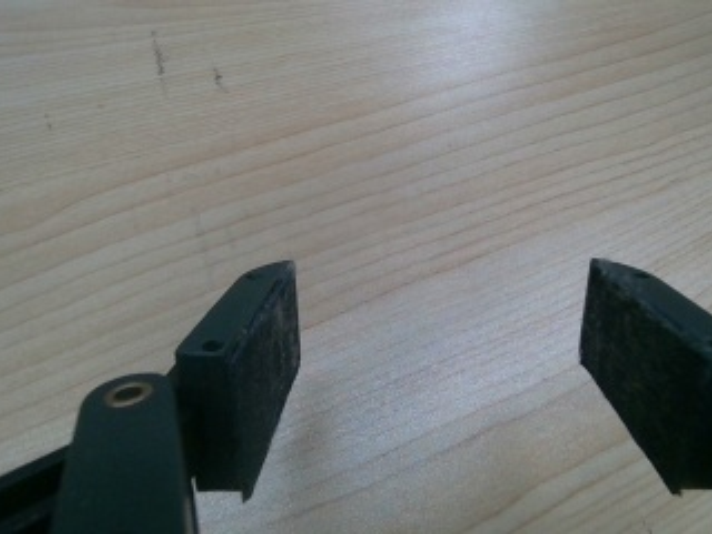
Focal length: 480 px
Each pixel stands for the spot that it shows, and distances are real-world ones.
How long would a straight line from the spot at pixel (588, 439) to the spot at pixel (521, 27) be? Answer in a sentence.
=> The 3D distance between the spot at pixel (588, 439) and the spot at pixel (521, 27) comes to 18.1 centimeters.
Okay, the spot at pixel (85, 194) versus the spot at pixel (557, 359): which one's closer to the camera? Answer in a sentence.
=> Depth-wise, of the spot at pixel (85, 194) and the spot at pixel (557, 359), the nearer is the spot at pixel (557, 359).
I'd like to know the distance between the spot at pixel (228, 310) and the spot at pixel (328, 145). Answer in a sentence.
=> As the crow flies, the spot at pixel (228, 310) to the spot at pixel (328, 145) is 11.2 centimeters.
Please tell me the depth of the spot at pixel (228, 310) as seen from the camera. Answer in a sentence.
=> The distance from the camera to the spot at pixel (228, 310) is 8.2 centimeters.
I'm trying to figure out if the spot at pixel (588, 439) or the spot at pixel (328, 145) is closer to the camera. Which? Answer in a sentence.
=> Of the spot at pixel (588, 439) and the spot at pixel (328, 145), the shallower in depth is the spot at pixel (588, 439).
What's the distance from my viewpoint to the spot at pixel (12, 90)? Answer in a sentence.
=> The estimated depth of the spot at pixel (12, 90) from the camera is 19.5 centimeters.
